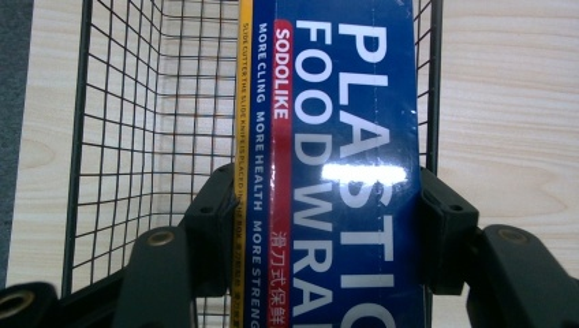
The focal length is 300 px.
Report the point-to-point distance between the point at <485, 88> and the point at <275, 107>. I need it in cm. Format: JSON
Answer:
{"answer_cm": 19.2}
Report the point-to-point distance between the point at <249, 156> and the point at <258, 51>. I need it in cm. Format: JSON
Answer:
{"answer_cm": 2.9}
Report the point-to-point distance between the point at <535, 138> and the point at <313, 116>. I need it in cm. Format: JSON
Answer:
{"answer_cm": 20.9}
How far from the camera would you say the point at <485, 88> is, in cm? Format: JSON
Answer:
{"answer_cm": 20.5}
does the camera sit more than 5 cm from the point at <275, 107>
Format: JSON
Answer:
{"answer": true}
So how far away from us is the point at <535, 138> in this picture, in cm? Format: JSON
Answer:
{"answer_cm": 20.6}
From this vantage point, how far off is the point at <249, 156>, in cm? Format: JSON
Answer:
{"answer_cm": 7.9}
